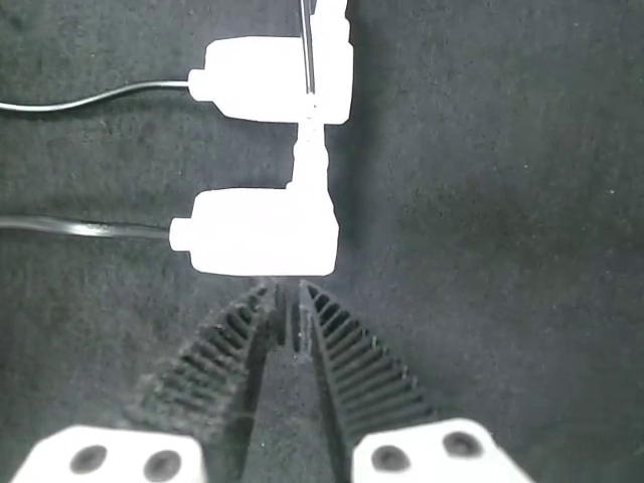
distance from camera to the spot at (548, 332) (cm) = 18.2
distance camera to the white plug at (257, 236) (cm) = 15.2
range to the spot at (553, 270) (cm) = 18.0
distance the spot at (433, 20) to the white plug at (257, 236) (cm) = 10.6
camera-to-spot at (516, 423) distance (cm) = 18.5
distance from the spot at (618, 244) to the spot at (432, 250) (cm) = 7.2
